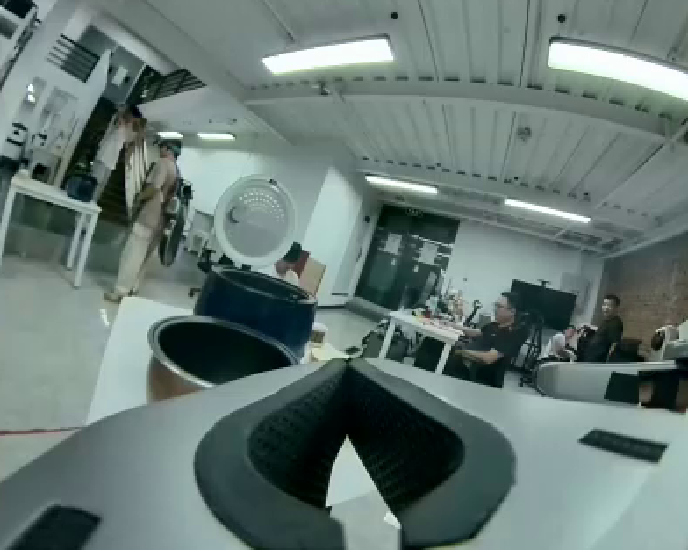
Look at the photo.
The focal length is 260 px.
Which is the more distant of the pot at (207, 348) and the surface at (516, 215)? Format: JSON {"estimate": "surface at (516, 215)"}
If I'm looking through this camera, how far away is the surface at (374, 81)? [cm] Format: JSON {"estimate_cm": 220}
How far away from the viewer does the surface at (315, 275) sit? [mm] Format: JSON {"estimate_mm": 4091}
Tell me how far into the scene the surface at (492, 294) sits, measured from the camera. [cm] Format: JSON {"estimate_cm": 453}
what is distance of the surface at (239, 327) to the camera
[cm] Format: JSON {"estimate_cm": 48}
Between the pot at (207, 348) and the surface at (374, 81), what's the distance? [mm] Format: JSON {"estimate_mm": 2753}
